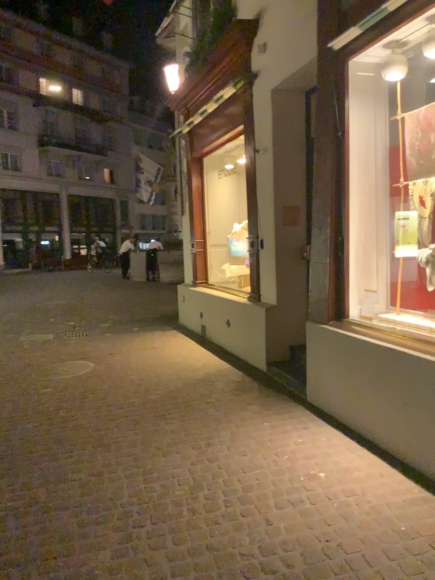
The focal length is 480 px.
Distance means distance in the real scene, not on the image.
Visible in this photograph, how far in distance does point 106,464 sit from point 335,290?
7.15 ft

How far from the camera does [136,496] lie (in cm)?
279

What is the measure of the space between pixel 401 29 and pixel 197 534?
316cm

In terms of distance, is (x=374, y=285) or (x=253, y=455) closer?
(x=253, y=455)

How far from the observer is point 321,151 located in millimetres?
3855

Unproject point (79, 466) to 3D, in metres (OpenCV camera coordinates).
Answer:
(-0.92, 1.22, 3.20)

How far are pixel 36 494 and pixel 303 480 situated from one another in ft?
5.29

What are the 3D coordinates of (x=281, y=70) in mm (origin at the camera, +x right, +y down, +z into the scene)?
(611, -2026, 4543)

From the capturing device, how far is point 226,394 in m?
4.45

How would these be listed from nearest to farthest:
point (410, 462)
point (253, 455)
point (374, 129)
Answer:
point (410, 462), point (253, 455), point (374, 129)

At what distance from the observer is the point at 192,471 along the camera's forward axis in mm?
3029

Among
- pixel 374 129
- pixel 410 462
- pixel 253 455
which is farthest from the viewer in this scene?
pixel 374 129

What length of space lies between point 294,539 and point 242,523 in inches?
11.3

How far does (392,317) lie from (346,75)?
1888 mm

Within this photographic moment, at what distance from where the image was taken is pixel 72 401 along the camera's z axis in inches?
176

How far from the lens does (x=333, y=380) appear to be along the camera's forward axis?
149 inches

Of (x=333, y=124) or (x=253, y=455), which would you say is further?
(x=333, y=124)

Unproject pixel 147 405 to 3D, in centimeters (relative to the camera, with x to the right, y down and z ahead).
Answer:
(-62, 109, 426)

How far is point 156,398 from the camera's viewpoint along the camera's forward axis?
4.43 metres

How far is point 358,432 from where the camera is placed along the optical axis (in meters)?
3.44

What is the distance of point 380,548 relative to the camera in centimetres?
220

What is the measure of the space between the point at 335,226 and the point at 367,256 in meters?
0.34
